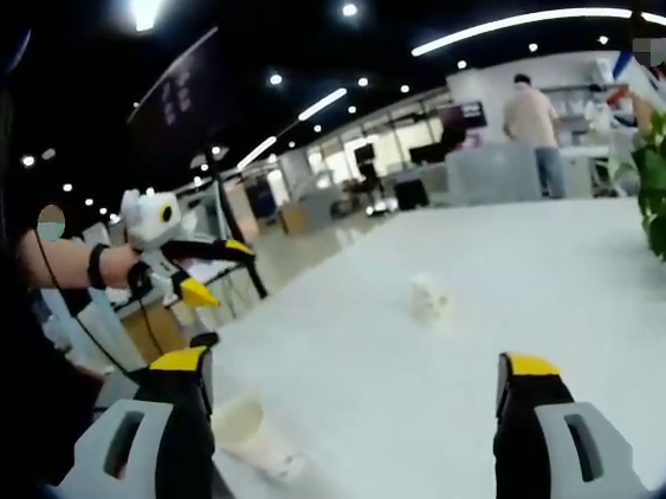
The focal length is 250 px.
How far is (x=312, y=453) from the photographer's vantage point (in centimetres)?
23.6

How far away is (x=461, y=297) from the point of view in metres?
0.441

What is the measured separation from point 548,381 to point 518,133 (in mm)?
2429

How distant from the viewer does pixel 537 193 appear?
2.496ft

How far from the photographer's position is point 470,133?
2448mm

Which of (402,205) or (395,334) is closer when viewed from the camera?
(395,334)

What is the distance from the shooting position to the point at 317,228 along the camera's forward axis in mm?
5486

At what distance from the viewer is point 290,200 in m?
5.386

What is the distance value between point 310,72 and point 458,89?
297.0 centimetres

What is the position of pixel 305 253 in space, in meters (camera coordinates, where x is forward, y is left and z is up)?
(4.226, 0.458, -0.070)

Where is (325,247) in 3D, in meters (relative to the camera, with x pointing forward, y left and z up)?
(4.152, 0.116, 0.029)

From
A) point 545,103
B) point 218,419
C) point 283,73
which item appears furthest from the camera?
point 283,73

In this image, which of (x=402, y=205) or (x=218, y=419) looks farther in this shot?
(x=402, y=205)

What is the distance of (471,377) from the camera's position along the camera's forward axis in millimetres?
265

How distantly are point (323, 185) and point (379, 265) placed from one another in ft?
16.029

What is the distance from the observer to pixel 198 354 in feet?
0.310

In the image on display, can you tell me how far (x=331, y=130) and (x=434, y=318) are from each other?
5449mm

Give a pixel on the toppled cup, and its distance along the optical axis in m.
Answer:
[251,435], 0.174 m
